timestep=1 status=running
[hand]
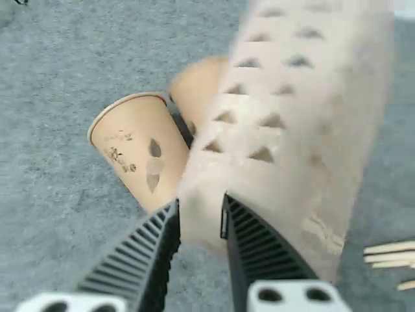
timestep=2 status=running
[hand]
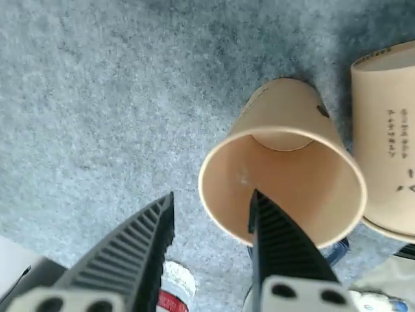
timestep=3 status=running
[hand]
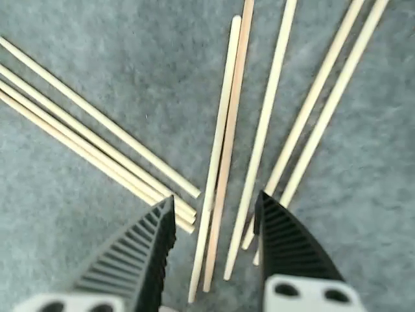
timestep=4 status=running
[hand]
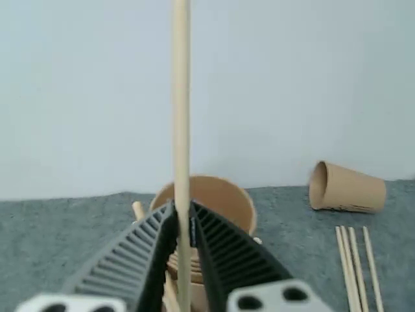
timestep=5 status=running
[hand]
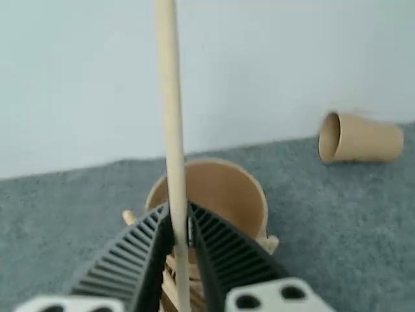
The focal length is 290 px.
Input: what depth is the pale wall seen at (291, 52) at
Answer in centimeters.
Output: 35.4
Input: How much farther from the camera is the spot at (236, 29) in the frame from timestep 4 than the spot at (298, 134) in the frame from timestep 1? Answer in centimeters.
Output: 20.5
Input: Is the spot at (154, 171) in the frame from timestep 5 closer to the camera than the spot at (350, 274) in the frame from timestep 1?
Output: no
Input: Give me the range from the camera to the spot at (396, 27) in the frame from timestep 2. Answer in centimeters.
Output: 17.4
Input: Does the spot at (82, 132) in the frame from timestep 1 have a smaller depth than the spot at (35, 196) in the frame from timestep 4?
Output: yes
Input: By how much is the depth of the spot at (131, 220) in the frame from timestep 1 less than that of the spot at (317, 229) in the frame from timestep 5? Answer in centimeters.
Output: 10.6
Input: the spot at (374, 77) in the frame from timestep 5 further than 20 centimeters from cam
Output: yes
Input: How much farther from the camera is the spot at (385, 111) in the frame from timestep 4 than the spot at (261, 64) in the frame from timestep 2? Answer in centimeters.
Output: 20.9
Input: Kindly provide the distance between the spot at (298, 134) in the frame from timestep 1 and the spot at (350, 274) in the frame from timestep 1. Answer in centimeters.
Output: 13.6
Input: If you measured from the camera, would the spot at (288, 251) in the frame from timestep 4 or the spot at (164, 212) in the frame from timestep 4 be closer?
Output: spot at (164, 212) in the frame from timestep 4
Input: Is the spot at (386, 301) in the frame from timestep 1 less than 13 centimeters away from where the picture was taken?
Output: no
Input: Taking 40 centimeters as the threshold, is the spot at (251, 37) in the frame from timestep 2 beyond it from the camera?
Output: no
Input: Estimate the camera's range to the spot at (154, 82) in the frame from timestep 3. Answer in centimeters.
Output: 14.9
